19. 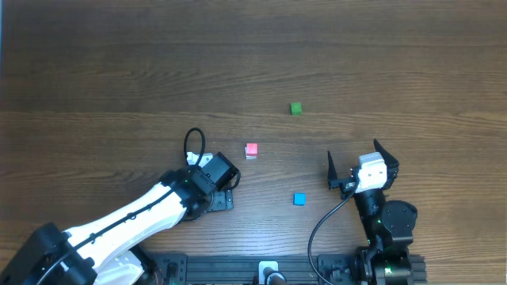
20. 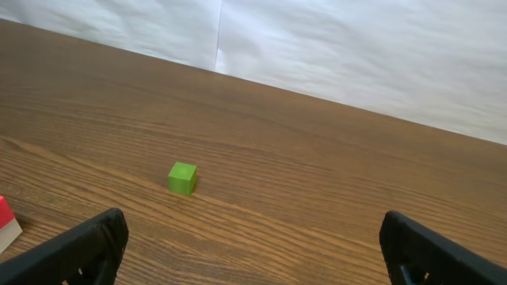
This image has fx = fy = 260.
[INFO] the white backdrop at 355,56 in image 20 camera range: 21.7 inches
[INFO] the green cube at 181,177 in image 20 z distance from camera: 12.0 inches
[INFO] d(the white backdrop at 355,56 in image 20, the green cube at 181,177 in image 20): 17.9 inches
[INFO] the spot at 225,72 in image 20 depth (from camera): 25.2 inches
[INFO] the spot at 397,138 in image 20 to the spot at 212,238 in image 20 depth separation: 9.8 inches
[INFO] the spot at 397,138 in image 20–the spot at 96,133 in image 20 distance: 21.2 inches
